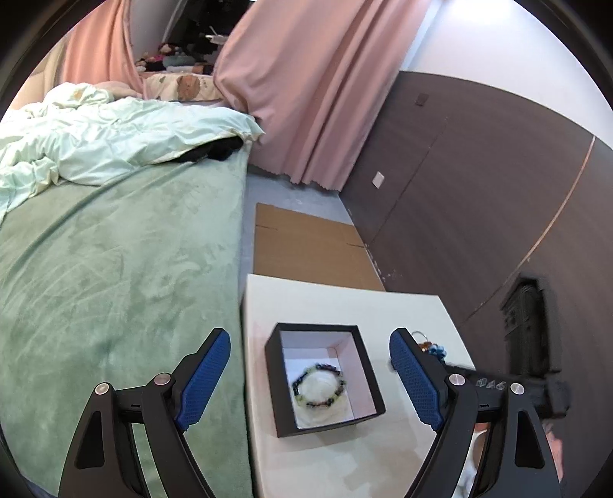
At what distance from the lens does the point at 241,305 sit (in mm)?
333

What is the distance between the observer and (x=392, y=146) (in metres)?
1.28

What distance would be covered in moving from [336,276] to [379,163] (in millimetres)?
840

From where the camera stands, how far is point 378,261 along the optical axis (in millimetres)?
1308

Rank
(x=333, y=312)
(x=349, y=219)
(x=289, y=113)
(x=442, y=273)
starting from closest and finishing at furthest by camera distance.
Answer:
(x=333, y=312)
(x=442, y=273)
(x=289, y=113)
(x=349, y=219)

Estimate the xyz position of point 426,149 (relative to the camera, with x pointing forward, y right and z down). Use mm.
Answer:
(1009, 617, -610)

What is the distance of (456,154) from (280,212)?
1.03 metres

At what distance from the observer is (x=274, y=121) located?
132.4cm

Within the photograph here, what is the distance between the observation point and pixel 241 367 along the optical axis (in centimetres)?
25.5

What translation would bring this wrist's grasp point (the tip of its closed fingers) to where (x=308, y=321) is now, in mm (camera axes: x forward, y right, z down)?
(203, 0, 45)

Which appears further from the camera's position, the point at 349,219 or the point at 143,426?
the point at 349,219

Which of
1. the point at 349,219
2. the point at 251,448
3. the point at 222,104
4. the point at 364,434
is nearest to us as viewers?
the point at 251,448

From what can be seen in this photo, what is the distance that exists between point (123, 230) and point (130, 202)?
91mm

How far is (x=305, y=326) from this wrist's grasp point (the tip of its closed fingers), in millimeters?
133

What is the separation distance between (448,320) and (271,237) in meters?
0.93

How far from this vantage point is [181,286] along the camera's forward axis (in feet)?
0.96

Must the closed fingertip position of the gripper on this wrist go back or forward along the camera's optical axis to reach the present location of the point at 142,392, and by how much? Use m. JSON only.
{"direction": "back", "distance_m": 0.070}

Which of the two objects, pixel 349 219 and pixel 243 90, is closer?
pixel 243 90

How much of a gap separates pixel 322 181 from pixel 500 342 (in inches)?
61.79

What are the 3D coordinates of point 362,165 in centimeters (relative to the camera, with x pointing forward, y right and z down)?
(159.5, 39.5, -74.6)

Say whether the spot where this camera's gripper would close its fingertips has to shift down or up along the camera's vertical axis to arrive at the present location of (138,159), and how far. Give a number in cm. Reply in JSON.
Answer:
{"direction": "up", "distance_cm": 30.3}

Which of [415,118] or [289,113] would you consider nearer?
[415,118]

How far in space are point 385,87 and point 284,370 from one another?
178.8 centimetres

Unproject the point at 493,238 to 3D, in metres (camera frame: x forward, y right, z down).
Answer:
(0.662, 0.672, -0.101)

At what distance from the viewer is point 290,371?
0.868 ft

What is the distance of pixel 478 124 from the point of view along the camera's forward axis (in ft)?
2.28

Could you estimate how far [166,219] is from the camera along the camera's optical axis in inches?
14.62
